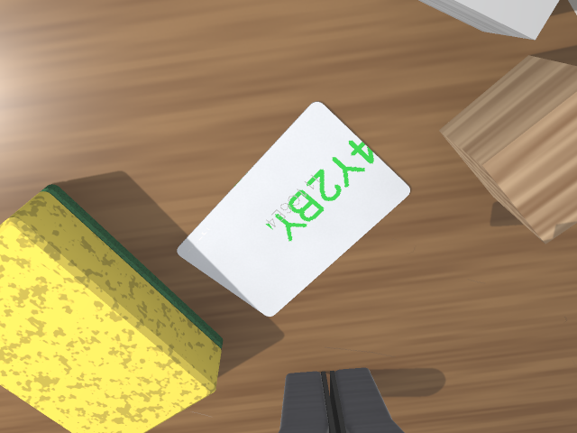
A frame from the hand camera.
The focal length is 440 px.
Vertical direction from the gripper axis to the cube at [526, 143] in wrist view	up
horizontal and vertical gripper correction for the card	0.004 m to the left, then 0.015 m up
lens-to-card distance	0.176 m
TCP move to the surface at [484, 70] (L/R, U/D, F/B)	0.063 m to the right, then 0.069 m up, then 0.075 m forward
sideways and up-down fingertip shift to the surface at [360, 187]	0.022 m to the right, then 0.025 m up
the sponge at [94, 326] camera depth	0.161 m
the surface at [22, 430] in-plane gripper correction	0.147 m to the left, then 0.112 m down
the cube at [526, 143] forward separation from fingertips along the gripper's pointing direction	0.037 m
